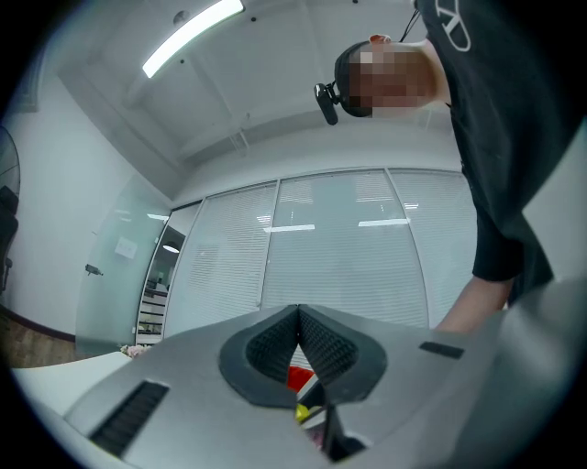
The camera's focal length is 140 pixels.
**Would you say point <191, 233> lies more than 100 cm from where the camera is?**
yes

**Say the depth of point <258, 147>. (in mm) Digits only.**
1920

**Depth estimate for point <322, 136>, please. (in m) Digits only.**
1.642

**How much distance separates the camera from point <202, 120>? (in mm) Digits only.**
1586

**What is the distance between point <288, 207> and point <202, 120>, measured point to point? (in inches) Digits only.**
85.8

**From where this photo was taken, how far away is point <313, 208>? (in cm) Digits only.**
114.0

